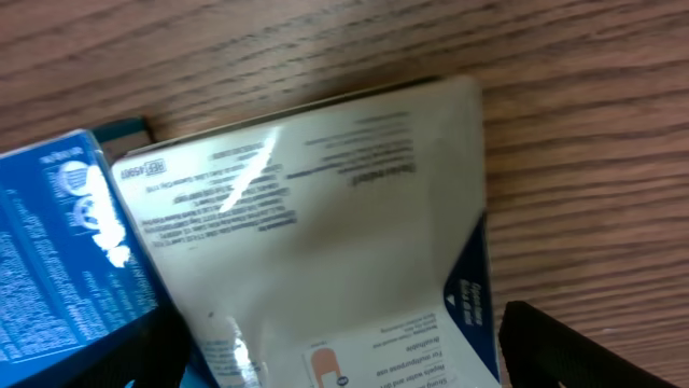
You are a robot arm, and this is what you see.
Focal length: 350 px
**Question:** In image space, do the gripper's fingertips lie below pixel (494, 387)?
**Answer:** no

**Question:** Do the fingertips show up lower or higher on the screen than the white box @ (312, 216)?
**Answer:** lower

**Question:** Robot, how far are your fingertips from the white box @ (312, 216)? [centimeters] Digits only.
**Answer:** 3.5

